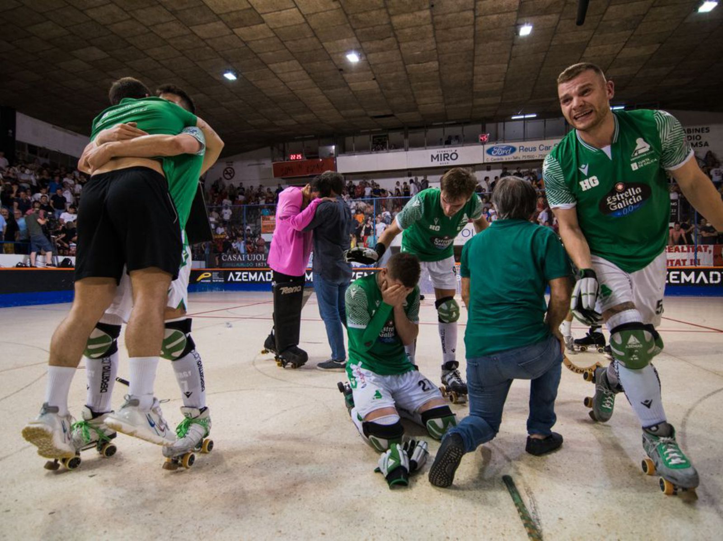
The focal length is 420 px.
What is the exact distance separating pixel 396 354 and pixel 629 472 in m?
1.09

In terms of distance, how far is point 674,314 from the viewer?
654cm

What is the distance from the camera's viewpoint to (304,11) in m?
9.72

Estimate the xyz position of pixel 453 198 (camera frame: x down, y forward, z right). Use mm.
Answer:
(-453, 2619, 576)

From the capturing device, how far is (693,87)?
586 inches

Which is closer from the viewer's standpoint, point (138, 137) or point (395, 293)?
point (138, 137)

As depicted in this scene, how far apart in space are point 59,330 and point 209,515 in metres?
0.85

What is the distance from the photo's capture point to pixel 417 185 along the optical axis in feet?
61.0

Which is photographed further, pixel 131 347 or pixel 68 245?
pixel 68 245

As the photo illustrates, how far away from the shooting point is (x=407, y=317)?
2.21 meters

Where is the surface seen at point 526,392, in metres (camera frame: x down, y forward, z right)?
(0.80, 2.77, 1.09)

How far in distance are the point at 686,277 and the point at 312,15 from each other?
11.2 m

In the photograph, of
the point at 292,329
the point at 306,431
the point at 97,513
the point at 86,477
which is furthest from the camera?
the point at 292,329

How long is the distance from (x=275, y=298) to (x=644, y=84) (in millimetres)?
16680

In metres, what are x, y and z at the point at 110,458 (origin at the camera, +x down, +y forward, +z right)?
(0.81, 1.81, -1.08)

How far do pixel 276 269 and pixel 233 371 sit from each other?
0.93 meters

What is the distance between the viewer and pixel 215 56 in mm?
11898

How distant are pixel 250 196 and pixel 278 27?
11.3 metres

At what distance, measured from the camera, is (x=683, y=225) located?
10648 mm

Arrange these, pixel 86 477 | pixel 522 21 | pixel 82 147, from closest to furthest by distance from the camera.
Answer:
pixel 86 477, pixel 522 21, pixel 82 147

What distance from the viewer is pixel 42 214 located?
10.3 meters

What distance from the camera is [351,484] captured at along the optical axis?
1.56 meters

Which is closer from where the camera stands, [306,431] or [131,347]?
[131,347]
